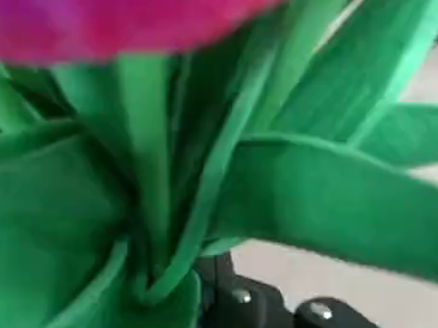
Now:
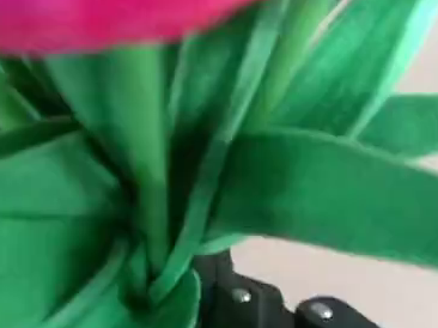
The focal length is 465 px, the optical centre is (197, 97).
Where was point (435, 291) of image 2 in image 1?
out of view
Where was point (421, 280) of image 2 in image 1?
out of view
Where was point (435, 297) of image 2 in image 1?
out of view
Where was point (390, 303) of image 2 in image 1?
out of view
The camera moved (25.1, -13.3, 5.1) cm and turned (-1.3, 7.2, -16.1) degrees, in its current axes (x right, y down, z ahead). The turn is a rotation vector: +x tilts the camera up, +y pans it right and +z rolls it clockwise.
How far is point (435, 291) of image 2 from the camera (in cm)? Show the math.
Match in image 1: out of view, so can't triangulate
Estimated depth ≈ 64.5 cm
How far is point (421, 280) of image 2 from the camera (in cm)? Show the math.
Match in image 1: out of view, so can't triangulate
Estimated depth ≈ 64.1 cm
